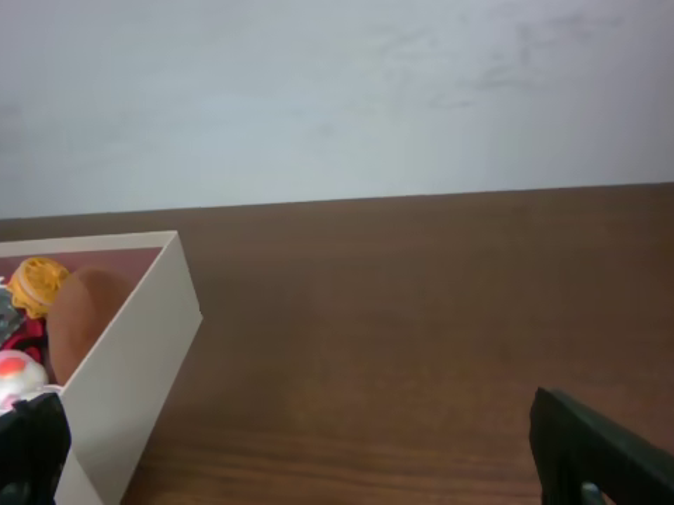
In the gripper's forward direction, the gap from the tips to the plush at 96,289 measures 219 mm.
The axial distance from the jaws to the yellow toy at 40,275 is 262 mm.
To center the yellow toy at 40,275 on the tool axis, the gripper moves 207 mm left and 105 mm down.
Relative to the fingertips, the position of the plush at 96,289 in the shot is higher.
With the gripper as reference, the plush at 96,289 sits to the left.
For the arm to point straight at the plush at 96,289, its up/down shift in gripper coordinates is 93 mm down.
